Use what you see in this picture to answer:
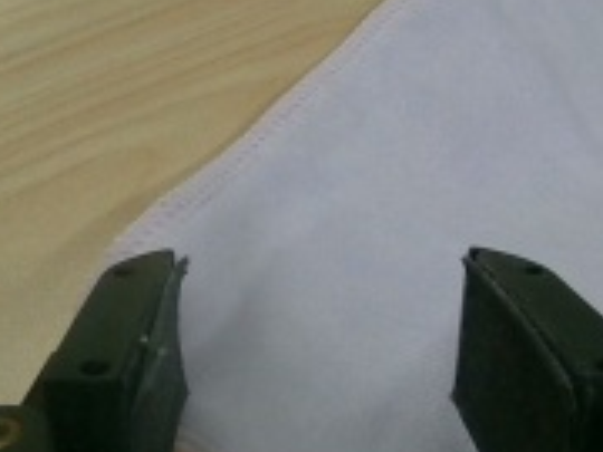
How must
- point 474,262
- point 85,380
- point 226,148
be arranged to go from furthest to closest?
point 226,148 → point 474,262 → point 85,380

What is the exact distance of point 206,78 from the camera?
16.8 centimetres

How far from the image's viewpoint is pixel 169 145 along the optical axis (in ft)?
0.505

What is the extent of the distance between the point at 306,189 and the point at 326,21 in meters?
0.063

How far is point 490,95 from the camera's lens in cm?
18.9

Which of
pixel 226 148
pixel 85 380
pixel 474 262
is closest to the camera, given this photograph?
pixel 85 380

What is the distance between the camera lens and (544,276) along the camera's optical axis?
93mm

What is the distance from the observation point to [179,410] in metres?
0.094

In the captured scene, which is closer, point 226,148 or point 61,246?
point 61,246

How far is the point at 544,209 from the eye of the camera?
17.3cm

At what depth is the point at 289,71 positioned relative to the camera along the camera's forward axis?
17.8cm

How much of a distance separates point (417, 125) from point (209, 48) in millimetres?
52

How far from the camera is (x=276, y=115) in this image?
16.6cm

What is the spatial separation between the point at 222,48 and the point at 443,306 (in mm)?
81

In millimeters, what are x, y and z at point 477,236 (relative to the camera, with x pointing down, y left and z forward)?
(2, -38, 162)

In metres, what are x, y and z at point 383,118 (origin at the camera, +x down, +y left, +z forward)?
(-0.025, -0.019, 0.173)

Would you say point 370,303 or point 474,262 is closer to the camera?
point 474,262

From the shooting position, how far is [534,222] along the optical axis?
0.170 metres

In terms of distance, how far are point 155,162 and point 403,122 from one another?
60 mm

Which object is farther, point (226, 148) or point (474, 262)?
point (226, 148)

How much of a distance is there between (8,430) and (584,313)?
0.063 m

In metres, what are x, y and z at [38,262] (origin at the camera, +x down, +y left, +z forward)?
(0.007, 0.048, 0.130)

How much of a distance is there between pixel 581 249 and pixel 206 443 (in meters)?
0.105
